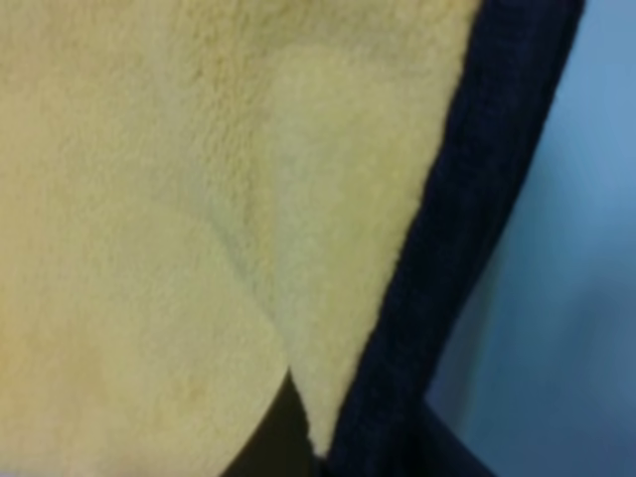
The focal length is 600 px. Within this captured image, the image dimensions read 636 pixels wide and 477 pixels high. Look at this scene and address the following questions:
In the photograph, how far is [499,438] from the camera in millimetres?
239

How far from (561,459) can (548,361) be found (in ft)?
0.143

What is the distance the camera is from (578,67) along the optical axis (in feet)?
0.696

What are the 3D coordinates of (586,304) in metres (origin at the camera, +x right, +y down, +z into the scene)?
(0.102, 0.025, 0.233)

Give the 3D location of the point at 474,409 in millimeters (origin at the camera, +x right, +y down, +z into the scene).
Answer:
(59, 66, 234)

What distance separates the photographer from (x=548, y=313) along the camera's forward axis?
23.1 cm

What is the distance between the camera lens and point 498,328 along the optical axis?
22.9cm

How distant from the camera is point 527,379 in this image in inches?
9.28

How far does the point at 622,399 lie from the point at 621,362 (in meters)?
0.016

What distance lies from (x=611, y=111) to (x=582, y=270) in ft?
0.193

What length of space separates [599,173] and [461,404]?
10.0cm

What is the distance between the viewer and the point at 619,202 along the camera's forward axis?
22.6cm

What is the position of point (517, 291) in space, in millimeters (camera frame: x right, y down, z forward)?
(74, 20, 227)

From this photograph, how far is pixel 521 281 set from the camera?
22.7cm

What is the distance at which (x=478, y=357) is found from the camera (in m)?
0.230

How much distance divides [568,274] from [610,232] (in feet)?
0.072

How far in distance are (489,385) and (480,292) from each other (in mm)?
38

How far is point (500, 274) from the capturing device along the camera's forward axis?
224 millimetres
